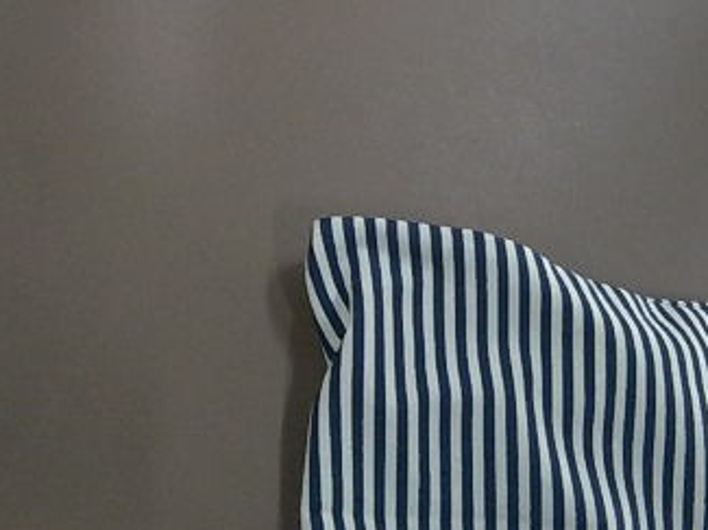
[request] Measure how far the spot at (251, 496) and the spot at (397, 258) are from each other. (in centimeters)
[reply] I'd say 8.3 centimeters.
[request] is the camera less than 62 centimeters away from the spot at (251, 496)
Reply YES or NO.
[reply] YES
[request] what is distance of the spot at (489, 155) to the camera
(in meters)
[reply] The camera is 0.343 meters from the spot at (489, 155).
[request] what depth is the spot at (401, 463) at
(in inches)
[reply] Somewhere near 11.3 inches.
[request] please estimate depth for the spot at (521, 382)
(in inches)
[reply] About 12.0 inches from the camera.
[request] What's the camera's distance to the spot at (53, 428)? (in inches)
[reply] I'd say 10.6 inches.
